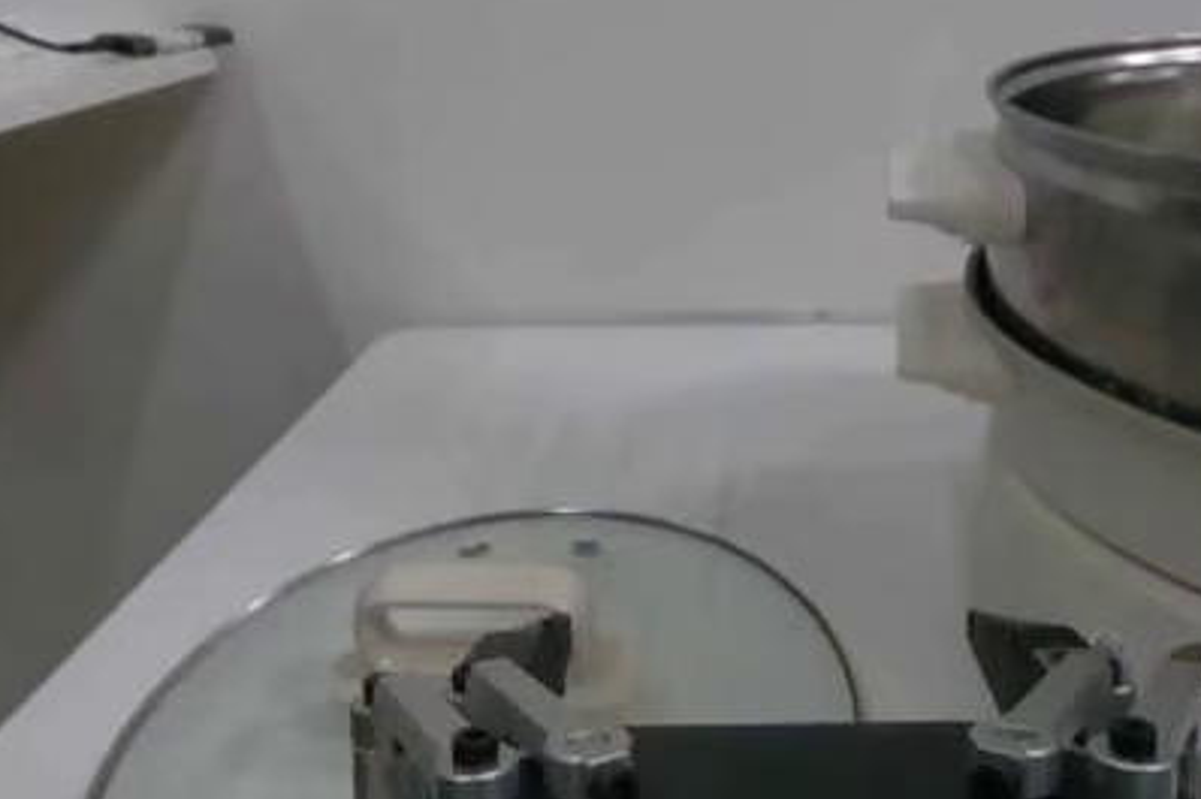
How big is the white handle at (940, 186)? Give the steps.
Physical span ≈ 4.5 cm
Endpoints: (888, 186), (1021, 186)
Apparent span = 1021 - 888 = 133 px
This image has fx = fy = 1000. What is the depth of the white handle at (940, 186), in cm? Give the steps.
Depth = focal length · physical span / apparent span = 1000 · 4.5 / 133 = 33.8 cm
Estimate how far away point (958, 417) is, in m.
0.597
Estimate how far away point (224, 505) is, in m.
0.545
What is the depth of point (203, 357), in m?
0.789
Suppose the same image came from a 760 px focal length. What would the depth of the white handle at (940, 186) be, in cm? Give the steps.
Depth = focal length · physical span / apparent span = 760 · 4.5 / 133 = 25.7 cm
